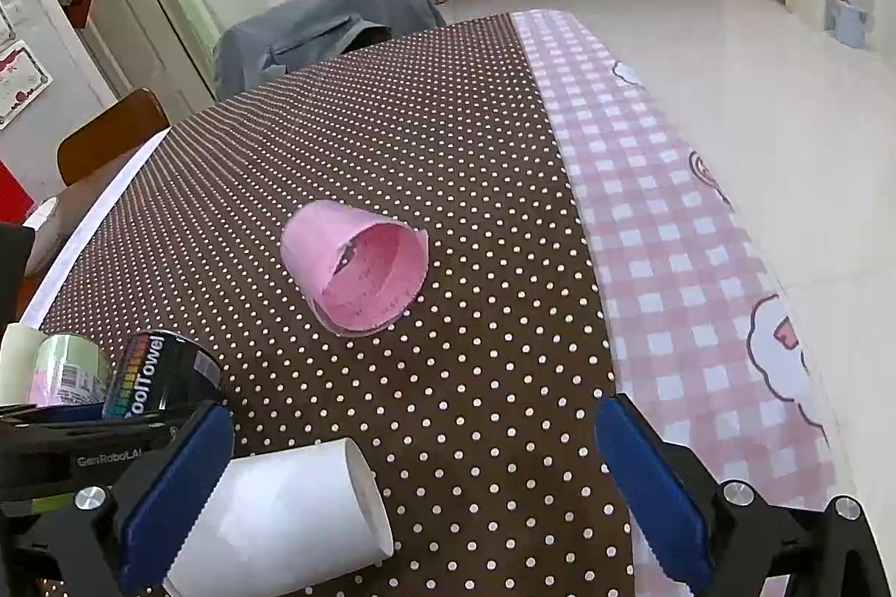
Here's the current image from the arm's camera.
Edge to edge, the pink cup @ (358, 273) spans 84 millimetres.
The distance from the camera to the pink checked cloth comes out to 231 millimetres.
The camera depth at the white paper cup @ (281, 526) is 138 millimetres.
